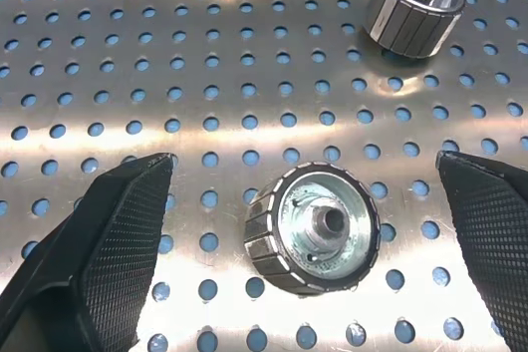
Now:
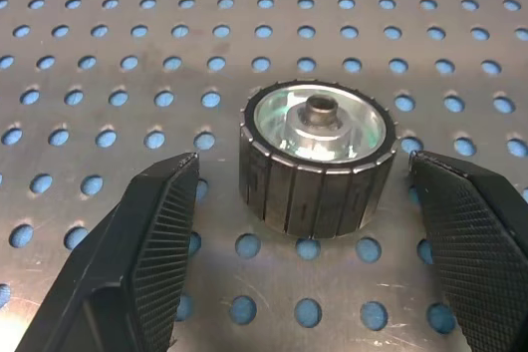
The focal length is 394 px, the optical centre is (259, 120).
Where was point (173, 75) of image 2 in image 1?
out of view
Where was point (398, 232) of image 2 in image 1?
out of view
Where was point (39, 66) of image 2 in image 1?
out of view
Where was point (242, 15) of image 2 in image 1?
out of view
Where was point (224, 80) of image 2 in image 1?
out of view
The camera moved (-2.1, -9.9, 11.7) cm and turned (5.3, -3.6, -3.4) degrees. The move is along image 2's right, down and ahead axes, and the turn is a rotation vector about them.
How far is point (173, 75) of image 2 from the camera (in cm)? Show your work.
Same point in image 1: out of view, so can't triangulate
Estimated depth ≈ 13.9 cm
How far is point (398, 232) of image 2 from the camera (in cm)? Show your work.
Same point in image 1: out of view, so can't triangulate
Estimated depth ≈ 10.4 cm
